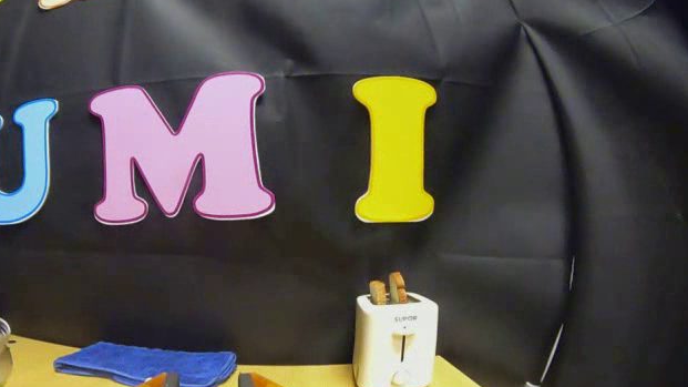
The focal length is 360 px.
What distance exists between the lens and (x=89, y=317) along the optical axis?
2.038ft

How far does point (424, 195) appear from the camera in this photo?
2.275 feet

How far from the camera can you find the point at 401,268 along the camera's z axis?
70.1 centimetres

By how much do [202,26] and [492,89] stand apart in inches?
26.26

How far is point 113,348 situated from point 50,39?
96.4 centimetres

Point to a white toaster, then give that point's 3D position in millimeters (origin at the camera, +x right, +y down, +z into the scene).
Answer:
(394, 344), at (96, 253, 507)

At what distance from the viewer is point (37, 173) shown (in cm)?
59.3

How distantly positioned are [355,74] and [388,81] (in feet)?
0.228

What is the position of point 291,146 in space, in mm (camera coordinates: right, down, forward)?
(-98, -103, 687)

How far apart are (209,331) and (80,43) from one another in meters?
0.878

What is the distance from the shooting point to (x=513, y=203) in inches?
26.68

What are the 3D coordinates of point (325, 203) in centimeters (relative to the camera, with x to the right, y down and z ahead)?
(-3.6, 2.2, 68.6)

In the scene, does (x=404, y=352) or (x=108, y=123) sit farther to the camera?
(x=108, y=123)

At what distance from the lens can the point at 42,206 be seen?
0.595 m

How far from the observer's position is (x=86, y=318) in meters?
0.620

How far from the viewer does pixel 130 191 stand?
0.637 metres

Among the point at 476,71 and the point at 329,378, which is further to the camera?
the point at 476,71

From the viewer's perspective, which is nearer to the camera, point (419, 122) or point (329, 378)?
point (329, 378)
